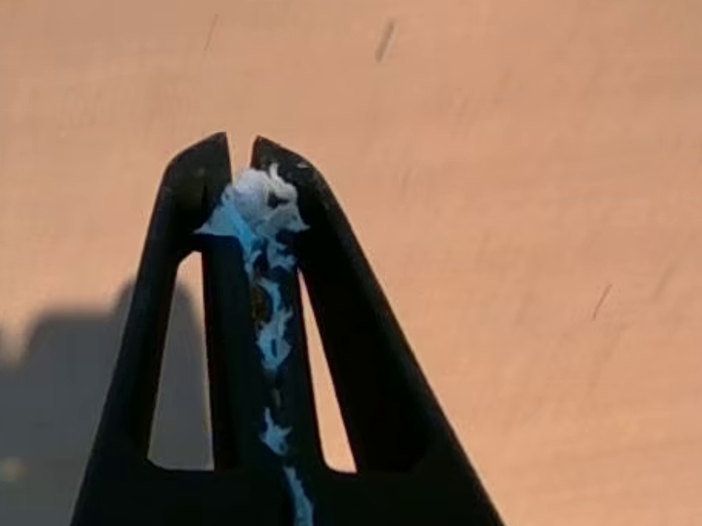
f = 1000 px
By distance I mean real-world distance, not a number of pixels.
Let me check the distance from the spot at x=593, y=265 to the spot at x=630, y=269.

Estimated: 1.0 centimeters.

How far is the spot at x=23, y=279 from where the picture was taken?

Close to 26.6 centimeters.

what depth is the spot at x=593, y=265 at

Maybe 30.1 centimeters.

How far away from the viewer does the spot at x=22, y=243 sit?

The depth is 27.0 centimeters.

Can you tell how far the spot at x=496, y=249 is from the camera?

Depth: 29.6 centimeters.

